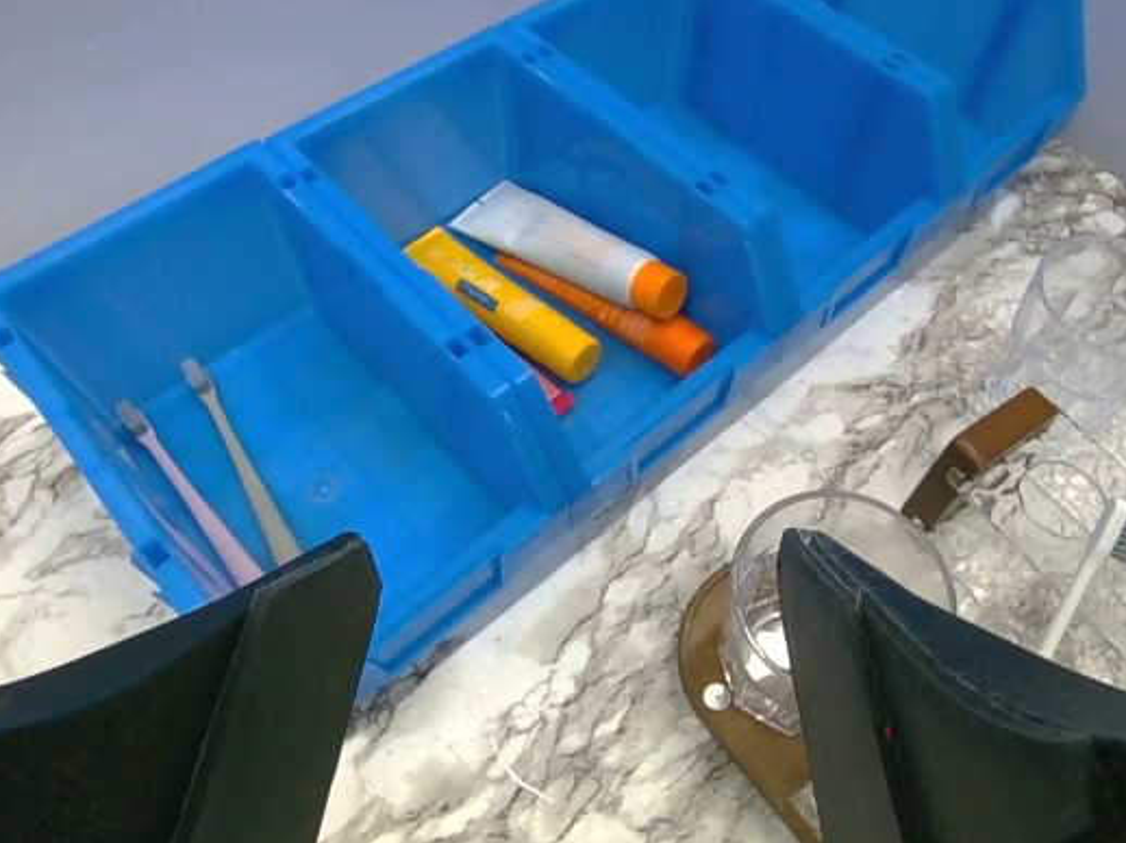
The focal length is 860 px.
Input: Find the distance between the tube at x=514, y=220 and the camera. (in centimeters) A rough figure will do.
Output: 52 cm
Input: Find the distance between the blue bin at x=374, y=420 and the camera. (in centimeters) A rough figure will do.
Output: 47 cm
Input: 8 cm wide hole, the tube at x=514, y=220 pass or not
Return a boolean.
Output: true
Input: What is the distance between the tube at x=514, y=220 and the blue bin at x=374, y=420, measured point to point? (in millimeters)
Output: 152 mm
